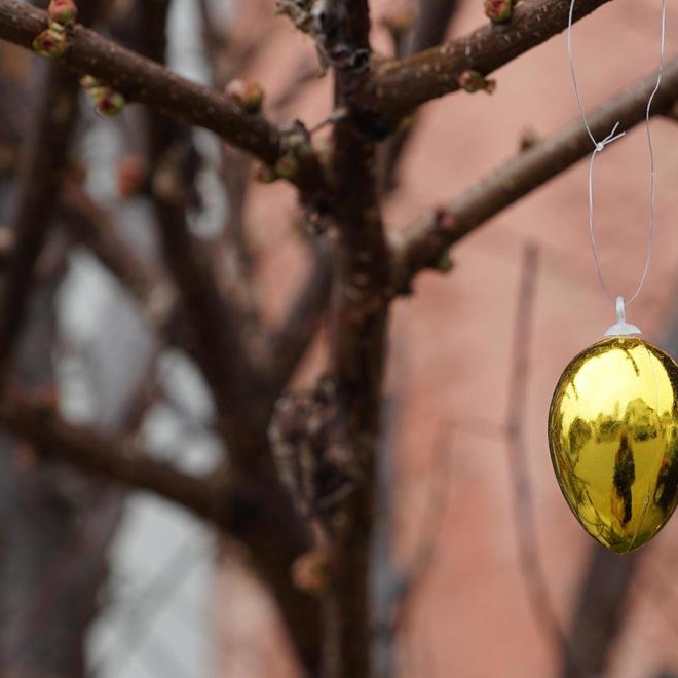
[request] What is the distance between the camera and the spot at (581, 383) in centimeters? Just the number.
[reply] 57.1
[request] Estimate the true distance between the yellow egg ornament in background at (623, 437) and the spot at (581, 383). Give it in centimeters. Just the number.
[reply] 1.9
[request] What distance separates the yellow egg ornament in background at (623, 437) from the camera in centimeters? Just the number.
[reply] 56.3
